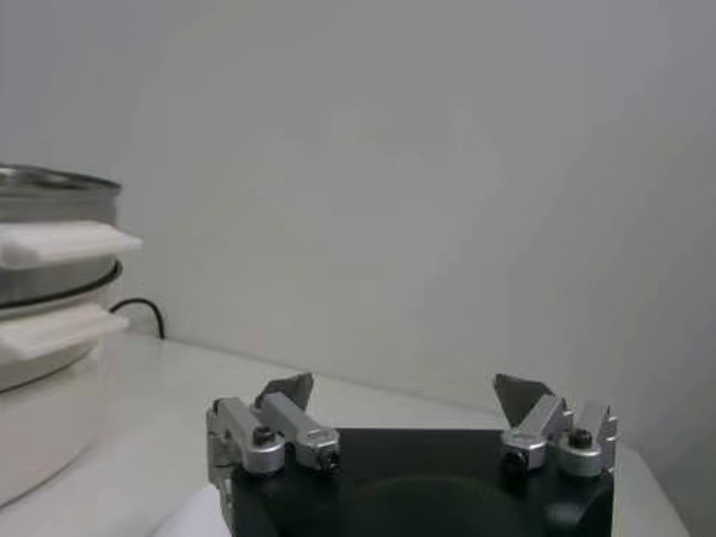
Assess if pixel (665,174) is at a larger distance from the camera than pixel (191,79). Nope
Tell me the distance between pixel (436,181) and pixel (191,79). 0.345 m
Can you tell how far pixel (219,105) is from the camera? 0.620 m
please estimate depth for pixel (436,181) 0.555 m
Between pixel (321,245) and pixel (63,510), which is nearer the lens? Pixel (63,510)
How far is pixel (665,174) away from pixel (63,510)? 0.617 m
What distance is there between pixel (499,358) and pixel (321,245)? 0.258 m
